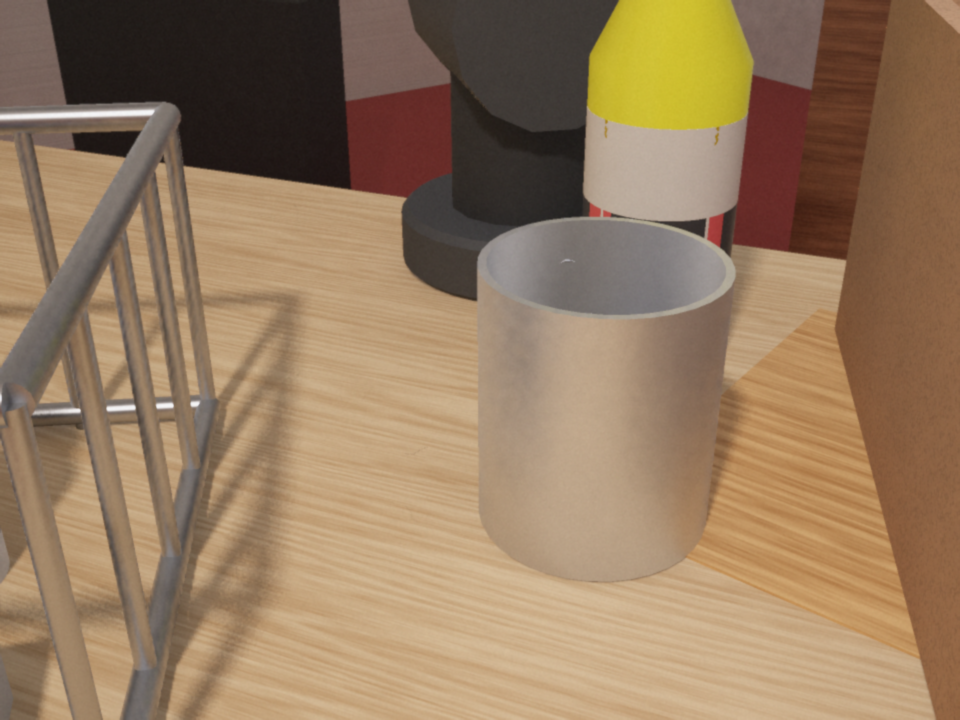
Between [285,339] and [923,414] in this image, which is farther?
[285,339]

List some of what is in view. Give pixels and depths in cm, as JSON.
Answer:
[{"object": "mug", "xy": [599, 393], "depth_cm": 33.3}]

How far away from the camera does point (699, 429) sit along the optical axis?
35.5 centimetres

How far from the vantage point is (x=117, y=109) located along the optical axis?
396 millimetres

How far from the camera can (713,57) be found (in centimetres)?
41.3

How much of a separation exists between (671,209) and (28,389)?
28.6cm

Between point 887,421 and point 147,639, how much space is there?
27.5cm

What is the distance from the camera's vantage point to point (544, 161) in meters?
0.555

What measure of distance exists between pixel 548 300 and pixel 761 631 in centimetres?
14.1

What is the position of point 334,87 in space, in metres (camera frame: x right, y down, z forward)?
(-0.294, -0.550, 2.158)

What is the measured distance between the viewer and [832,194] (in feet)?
6.389

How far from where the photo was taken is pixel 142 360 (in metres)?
0.330

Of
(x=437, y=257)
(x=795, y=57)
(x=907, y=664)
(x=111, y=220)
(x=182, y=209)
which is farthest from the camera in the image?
(x=795, y=57)

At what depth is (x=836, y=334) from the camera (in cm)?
53.1

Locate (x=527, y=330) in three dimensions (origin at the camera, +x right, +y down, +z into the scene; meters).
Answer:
(0.015, -0.009, 0.334)

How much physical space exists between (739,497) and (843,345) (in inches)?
5.35

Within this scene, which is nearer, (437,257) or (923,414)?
(923,414)

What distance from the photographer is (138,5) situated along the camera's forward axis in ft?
6.949
